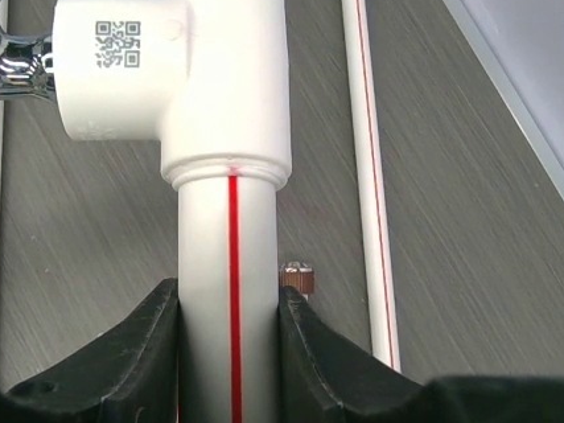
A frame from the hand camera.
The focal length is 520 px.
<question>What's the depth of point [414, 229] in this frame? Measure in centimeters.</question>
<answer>56.2 centimeters.</answer>
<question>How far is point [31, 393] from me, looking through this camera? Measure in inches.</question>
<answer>2.6 inches.</answer>
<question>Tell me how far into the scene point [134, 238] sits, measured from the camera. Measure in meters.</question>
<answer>0.497 meters.</answer>
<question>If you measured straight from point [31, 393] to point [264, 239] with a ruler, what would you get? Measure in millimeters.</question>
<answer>69 millimeters.</answer>
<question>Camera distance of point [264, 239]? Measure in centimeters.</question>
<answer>12.7 centimeters.</answer>
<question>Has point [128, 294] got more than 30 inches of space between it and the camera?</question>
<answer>No.</answer>
